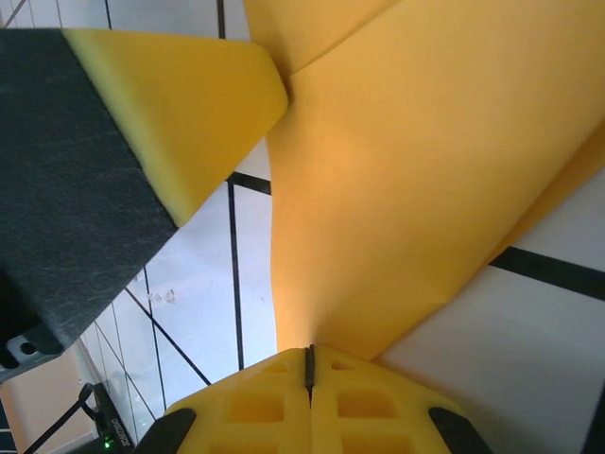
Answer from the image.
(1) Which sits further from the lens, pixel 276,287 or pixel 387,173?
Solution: pixel 276,287
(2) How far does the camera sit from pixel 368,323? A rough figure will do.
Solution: 8 centimeters
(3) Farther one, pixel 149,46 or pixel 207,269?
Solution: pixel 207,269
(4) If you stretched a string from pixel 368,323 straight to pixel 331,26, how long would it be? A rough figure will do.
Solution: 6 centimeters
